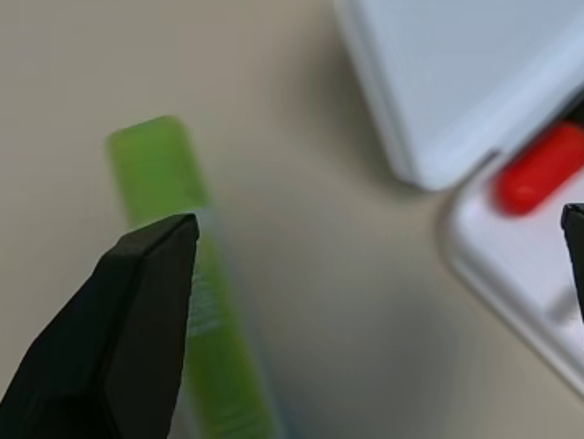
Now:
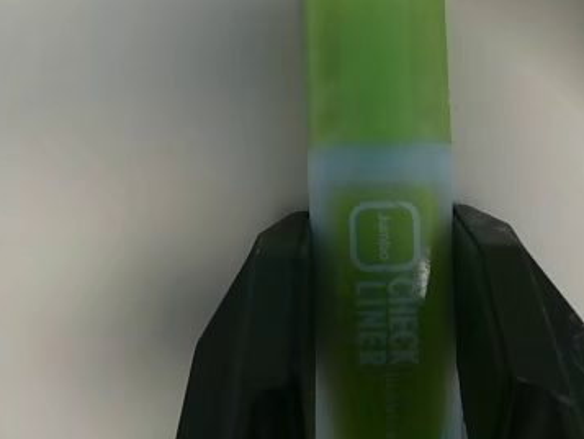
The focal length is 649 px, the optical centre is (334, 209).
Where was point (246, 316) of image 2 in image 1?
on the gripper
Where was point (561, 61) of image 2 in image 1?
[323, 161]
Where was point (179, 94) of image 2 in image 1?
[108, 196]
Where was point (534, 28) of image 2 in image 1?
[307, 146]
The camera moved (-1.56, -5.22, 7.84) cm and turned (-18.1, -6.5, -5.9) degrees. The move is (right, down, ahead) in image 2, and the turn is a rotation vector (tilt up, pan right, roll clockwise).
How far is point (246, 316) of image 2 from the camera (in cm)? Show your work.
In image 1: it moves with the camera, so can't triangulate
Depth ≈ 8.5 cm
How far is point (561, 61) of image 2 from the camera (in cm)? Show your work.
In image 1: (323, 161)
Lens distortion: small
With the camera's turn undone = (323, 161) rotated by (18.1, 6.5, 5.9) degrees = (416, -55)
Parallax in x = 416 − 561 = -145 px
Pixels from centre = 416 − 334 = 82 px
Depth = (focal length × move right − pixels from centre × move ahead) / parallax = (649 × (-1.56) − 82 × 7.84) / (-145) = (-1012.44 − 642.88) / (-145) = -1655.32 / (-145) = 11.4 cm
